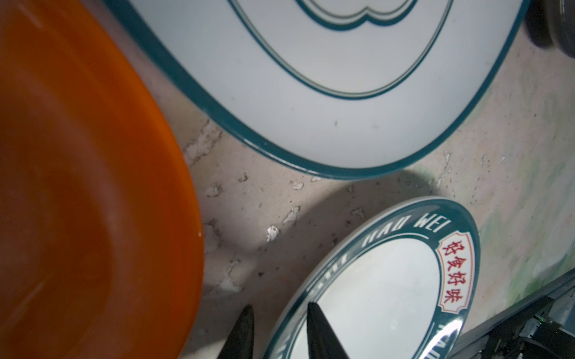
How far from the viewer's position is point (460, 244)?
0.138 m

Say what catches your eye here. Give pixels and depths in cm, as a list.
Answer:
- countertop (264,199): 8.1 cm
- lettered plate (388,295): 13.4 cm

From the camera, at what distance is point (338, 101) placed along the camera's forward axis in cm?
7.8

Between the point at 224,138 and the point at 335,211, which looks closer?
the point at 224,138

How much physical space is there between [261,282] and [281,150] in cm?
5.6

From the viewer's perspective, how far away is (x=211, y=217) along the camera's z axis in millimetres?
74

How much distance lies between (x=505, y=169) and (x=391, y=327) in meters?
0.155

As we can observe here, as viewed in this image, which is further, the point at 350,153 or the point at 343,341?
the point at 343,341

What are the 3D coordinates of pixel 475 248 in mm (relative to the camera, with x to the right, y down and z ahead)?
(139, 34, 143)

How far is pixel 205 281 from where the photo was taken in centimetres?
7.9

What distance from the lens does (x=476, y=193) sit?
0.158 m

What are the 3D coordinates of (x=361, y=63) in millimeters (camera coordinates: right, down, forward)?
(33, -50, 81)

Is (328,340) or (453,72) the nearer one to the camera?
(328,340)

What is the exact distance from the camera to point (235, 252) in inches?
3.20

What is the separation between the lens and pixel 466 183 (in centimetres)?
14.8

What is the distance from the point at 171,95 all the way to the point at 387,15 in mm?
88

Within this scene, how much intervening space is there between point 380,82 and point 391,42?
0.016 m

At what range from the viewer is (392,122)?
88 mm
